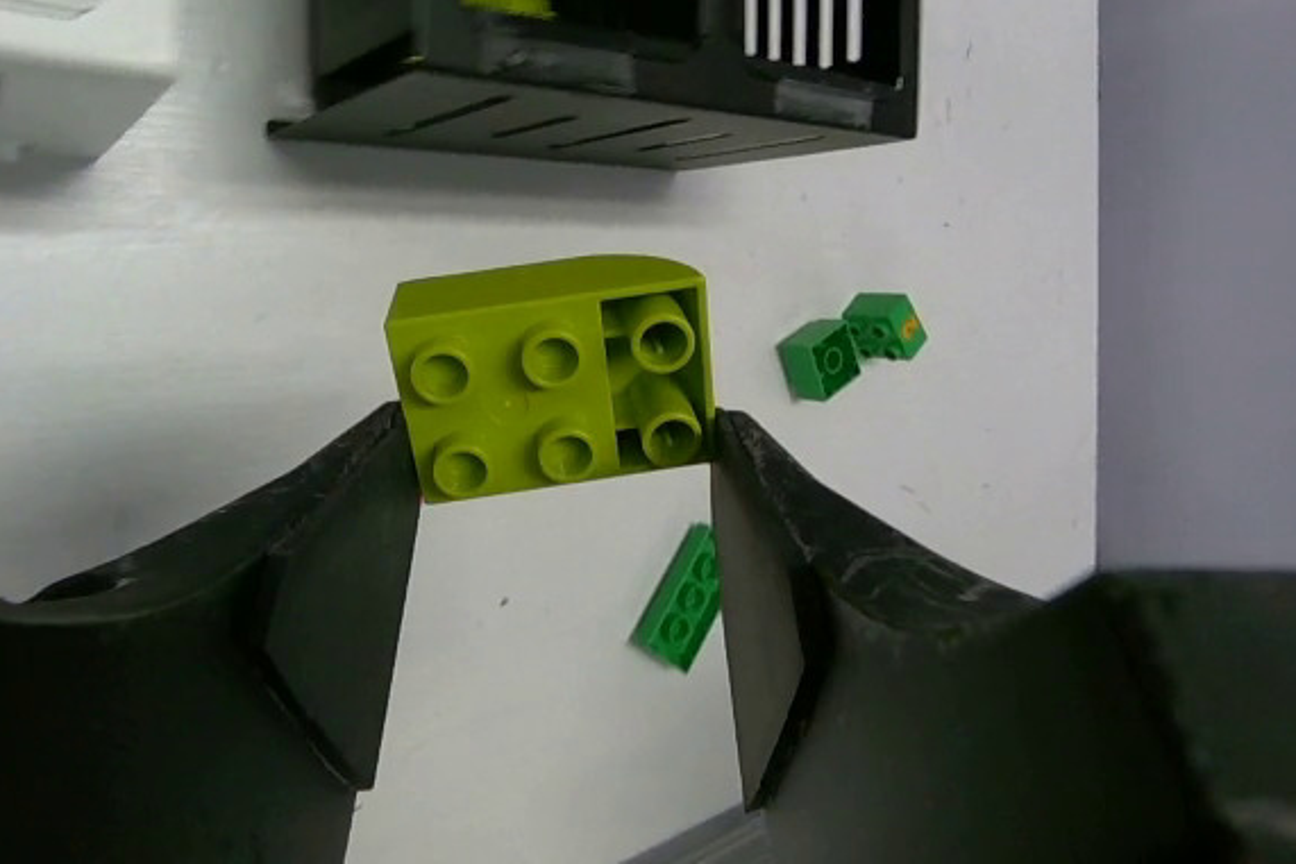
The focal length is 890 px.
Moving the white container at pixel [32, 7] over to the green lego at pixel [548, 375] requires a horizontal shift in the frame to the right.
Carrying the white container at pixel [32, 7] to the green brick at pixel [820, 354] means a horizontal move to the right in the frame.
the depth move for the green brick at pixel [820, 354] to reach the green lego at pixel [548, 375], relative to the camera, is closer
the white container at pixel [32, 7] is the destination; in depth from the camera, the green brick at pixel [820, 354] goes closer
the on-screen vertical direction for getting the white container at pixel [32, 7] to the green brick at pixel [820, 354] is down
Toward the white container at pixel [32, 7], the green lego at pixel [548, 375] must move in the image in this vertical direction: up.
